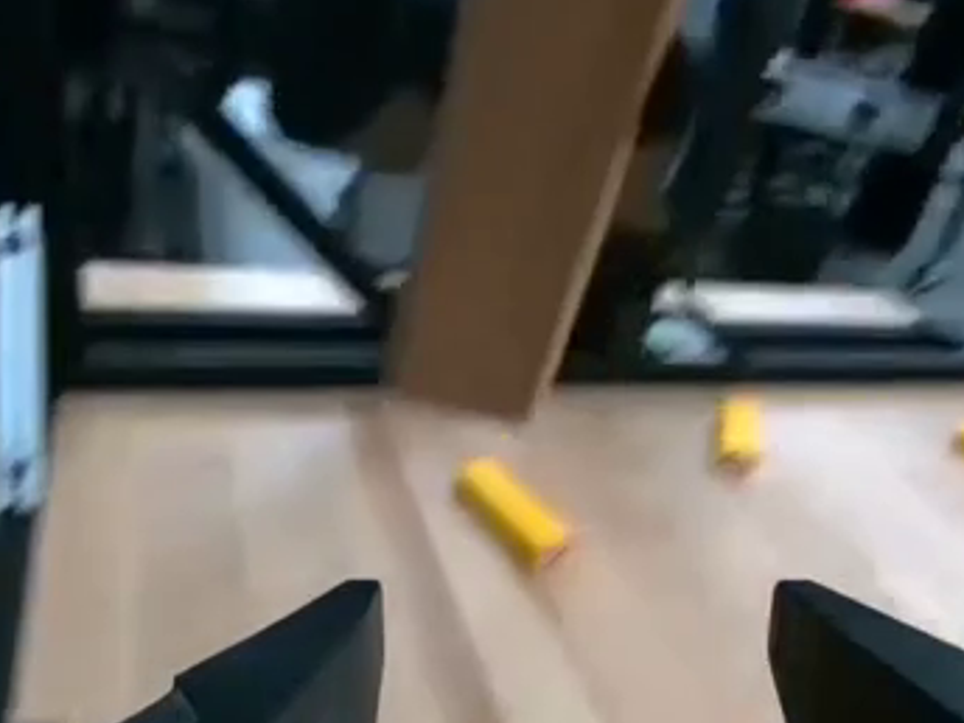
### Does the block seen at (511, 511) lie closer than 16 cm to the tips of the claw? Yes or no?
No

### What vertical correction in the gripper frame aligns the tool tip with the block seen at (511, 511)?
Down: 13.3 cm

